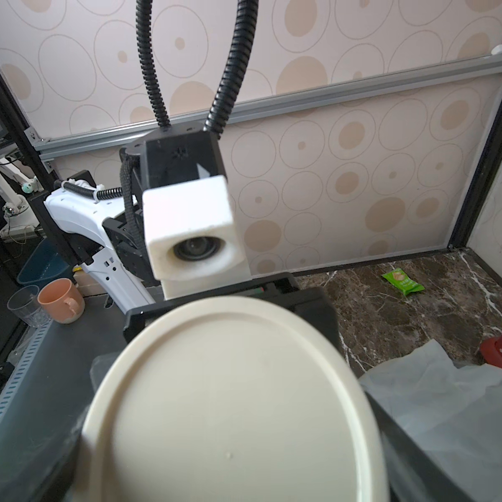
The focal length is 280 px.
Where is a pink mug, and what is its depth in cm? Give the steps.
Pixel: (61, 302)
Edge pixels: (48, 283), (77, 318)
Size in the image = sqrt((77 - 48)**2 + (318 - 283)**2) = 45 px
Real size ~ 12.1 cm
Distance from the camera = focal length * real size / size in the image = 280 * 12.1 / 45 = 75.3 cm
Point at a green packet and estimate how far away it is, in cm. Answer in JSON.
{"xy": [399, 279], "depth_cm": 70.8}
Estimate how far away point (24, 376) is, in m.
0.69
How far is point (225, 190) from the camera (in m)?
0.10
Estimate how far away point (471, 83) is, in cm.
58.2
